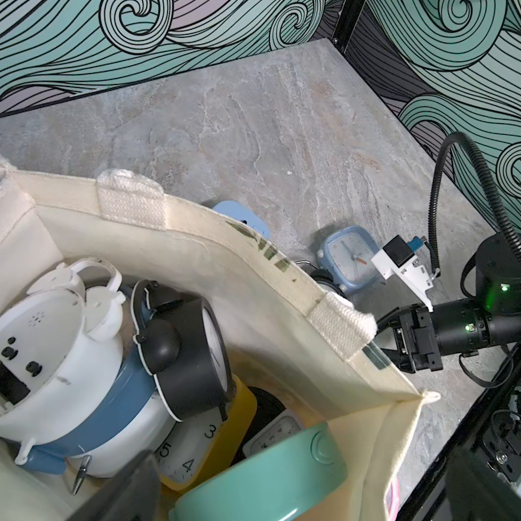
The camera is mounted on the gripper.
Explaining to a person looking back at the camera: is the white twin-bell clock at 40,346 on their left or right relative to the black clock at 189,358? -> Right.
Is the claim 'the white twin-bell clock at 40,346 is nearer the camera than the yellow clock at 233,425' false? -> No.
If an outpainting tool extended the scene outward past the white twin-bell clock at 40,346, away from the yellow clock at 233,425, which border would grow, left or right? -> Left.
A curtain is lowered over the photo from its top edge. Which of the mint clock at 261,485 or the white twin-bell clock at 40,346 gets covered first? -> The white twin-bell clock.
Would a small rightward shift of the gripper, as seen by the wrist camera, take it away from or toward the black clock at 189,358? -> Away from.
